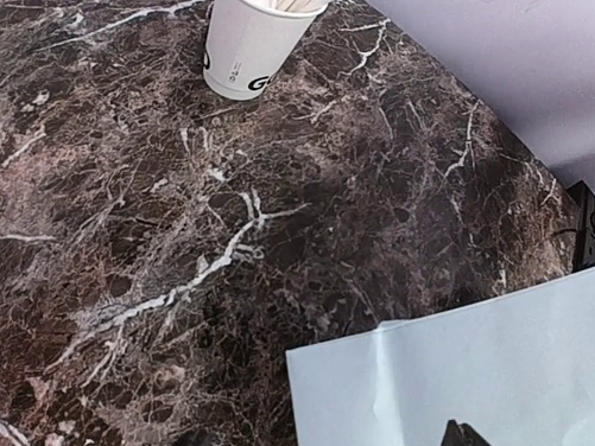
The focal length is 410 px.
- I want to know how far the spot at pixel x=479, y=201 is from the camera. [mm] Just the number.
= 423
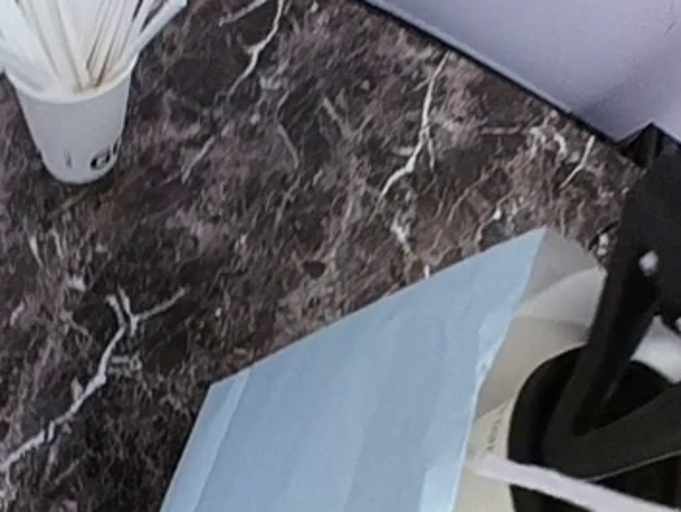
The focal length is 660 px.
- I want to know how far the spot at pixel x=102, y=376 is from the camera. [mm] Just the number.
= 404
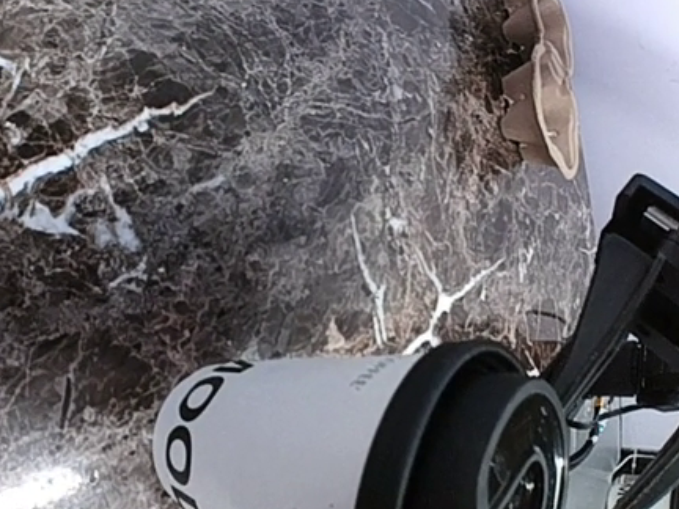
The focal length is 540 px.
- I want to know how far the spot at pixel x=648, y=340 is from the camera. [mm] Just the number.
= 196
